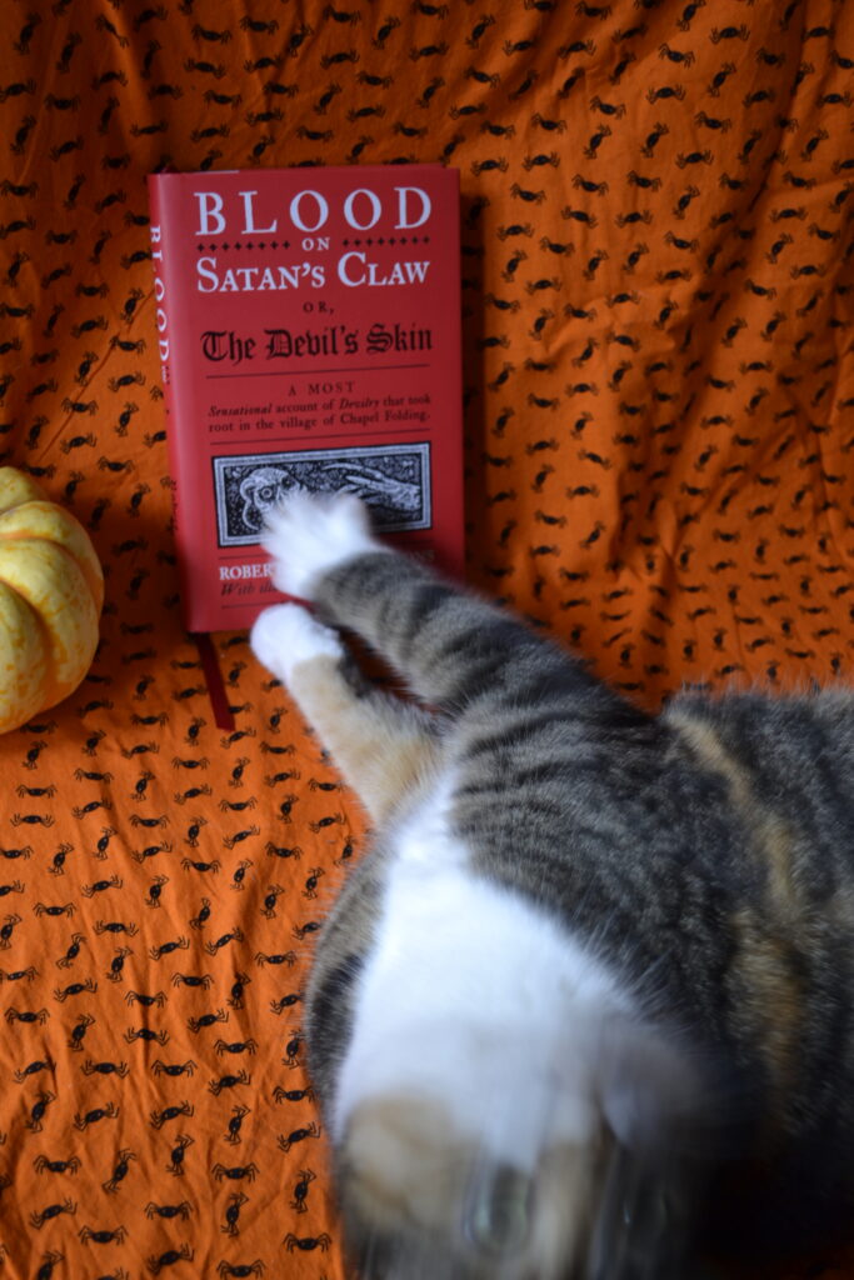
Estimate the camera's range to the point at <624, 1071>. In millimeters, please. 553 mm
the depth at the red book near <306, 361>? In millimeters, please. 778 mm
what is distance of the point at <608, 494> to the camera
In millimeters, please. 840 mm
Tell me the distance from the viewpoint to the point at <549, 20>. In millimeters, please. 754 mm
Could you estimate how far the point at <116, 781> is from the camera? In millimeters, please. 745 mm
